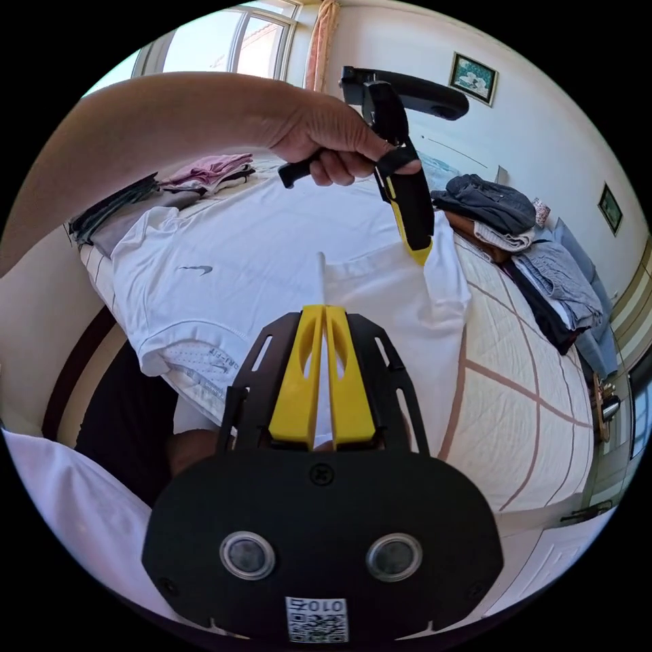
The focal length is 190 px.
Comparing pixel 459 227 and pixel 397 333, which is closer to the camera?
pixel 397 333

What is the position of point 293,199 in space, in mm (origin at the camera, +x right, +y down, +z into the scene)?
(-78, -307, 372)

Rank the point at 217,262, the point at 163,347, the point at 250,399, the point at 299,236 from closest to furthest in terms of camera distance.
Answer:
the point at 250,399 < the point at 163,347 < the point at 217,262 < the point at 299,236

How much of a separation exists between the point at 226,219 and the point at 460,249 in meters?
0.53

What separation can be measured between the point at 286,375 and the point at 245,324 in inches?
4.84

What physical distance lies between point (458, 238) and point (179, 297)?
2.125ft

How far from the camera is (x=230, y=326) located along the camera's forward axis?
0.576 ft

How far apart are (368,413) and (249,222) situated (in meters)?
0.35

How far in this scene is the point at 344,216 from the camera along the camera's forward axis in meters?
0.34

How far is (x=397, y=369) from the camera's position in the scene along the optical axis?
7.9 centimetres

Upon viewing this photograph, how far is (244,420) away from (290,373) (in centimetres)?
2.7

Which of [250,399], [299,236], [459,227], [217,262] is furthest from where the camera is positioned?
[459,227]

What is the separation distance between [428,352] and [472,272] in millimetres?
283

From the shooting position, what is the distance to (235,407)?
2.60 inches

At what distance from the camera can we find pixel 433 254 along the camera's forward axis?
0.32m

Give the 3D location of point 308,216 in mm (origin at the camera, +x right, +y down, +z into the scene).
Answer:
(-36, -219, 321)

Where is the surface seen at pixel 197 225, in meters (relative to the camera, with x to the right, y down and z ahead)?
(-0.236, -0.194, 0.265)

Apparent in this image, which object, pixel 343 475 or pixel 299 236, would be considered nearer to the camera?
pixel 343 475

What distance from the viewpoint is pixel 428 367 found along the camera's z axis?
0.18 meters

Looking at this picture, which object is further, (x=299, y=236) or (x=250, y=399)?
(x=299, y=236)

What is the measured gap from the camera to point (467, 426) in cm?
15.1

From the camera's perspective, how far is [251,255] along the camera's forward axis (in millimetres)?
232

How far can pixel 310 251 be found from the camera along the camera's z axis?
0.25 metres
